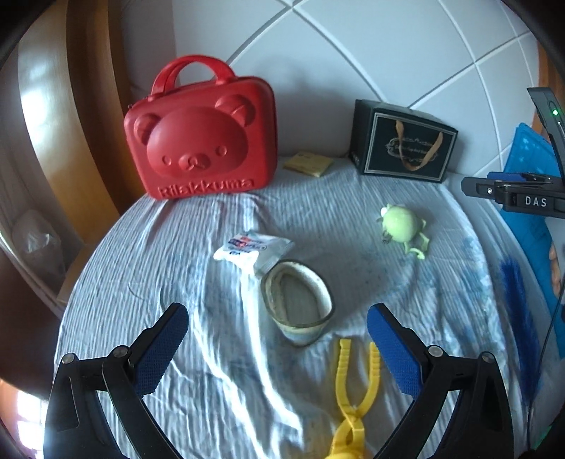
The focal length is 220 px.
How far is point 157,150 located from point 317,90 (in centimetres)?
41.3

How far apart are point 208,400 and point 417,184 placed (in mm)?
648

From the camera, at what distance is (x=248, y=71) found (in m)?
0.422

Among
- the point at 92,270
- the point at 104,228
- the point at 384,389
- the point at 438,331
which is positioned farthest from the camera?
the point at 104,228

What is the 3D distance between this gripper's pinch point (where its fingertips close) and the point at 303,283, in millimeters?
173

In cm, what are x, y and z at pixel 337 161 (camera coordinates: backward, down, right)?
(-56.3, -22.2, 16.5)

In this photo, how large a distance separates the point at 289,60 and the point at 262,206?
386 mm

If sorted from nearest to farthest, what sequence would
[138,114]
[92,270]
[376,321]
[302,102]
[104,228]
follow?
[376,321], [138,114], [92,270], [302,102], [104,228]

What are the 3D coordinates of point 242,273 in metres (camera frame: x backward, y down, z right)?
(-0.318, 0.047, -0.053)

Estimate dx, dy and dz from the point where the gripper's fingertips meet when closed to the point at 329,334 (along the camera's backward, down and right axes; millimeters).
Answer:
(-117, 82, 64)

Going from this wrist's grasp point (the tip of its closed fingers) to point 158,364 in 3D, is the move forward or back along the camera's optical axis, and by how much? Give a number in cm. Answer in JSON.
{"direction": "back", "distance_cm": 6.0}

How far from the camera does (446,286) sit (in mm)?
280

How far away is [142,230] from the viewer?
38.9 cm

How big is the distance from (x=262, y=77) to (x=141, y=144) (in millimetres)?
337

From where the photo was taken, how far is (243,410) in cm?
18.4

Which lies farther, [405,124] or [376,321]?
[405,124]

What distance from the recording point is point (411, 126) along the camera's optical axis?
395 mm

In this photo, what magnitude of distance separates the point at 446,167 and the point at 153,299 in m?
0.759

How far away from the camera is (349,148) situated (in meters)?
0.569

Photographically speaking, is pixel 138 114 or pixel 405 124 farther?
pixel 405 124

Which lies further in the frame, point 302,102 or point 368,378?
point 302,102

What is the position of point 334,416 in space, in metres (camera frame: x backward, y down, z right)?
(-0.175, 0.192, 0.062)

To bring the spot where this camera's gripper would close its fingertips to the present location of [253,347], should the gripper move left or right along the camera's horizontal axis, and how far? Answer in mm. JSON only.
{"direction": "left", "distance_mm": 29}

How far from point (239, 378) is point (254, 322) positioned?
7.6cm

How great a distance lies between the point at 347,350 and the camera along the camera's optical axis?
0.228 m

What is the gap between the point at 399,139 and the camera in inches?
16.04

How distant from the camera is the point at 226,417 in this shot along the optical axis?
0.588 feet
